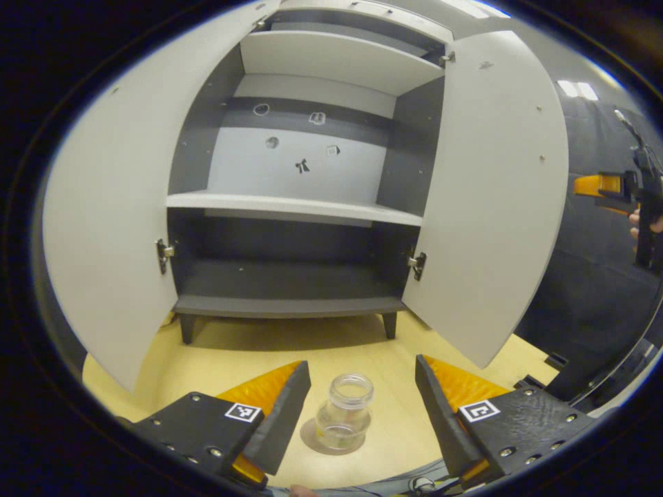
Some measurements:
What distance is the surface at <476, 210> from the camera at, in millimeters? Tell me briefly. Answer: Maybe 283 mm.
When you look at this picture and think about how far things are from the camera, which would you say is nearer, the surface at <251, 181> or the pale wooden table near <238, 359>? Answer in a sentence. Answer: The pale wooden table near <238, 359> is closest.
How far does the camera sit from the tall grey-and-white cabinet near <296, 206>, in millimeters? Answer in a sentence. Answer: It's about 330 mm away.
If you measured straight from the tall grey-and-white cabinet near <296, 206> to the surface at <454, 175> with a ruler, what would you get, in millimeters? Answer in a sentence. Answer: It comes to 280 mm.
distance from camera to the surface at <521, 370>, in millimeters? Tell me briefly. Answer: About 329 mm from the camera.
